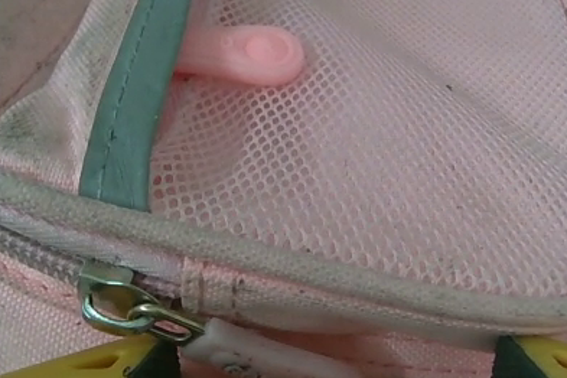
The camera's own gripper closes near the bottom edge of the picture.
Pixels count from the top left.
Q: Before approaching the grey strip @ (x=116, y=162), how far must I move horizontally and vertically to be lined up? Measure in inches. Reply in plain English.
A: Needs 1.3 in to the left and 1.4 in up to point at the grey strip @ (x=116, y=162).
Q: How far in front of the tool tip does the grey strip @ (x=116, y=162) sit along the gripper's pointing direction, ignoring sideways offset? Measure in inches. Tell me briefly.
A: Approximately 0.2 in.
